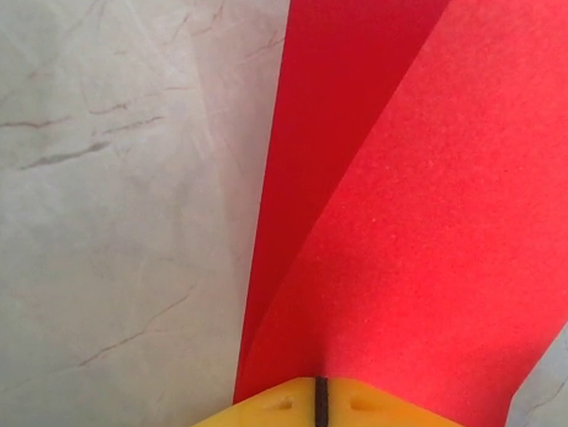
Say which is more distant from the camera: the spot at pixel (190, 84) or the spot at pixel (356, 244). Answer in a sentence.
Of the spot at pixel (190, 84) and the spot at pixel (356, 244), the camera is farther from the spot at pixel (356, 244).

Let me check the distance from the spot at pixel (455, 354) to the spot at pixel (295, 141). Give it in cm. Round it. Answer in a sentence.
As the crow flies, the spot at pixel (455, 354) to the spot at pixel (295, 141) is 7 centimeters.

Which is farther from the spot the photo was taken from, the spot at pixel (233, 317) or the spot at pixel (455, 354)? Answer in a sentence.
Of the spot at pixel (233, 317) and the spot at pixel (455, 354), the more distant from the viewpoint is the spot at pixel (455, 354).

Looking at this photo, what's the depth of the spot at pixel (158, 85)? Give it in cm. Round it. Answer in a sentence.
From the lens, the spot at pixel (158, 85) is about 7 centimeters away.

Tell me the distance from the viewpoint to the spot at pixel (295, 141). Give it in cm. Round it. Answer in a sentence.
Measured from the camera, the spot at pixel (295, 141) is 8 centimeters away.

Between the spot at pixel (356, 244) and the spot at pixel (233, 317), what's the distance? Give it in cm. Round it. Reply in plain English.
Straight-line distance, the spot at pixel (356, 244) to the spot at pixel (233, 317): 3 centimeters.

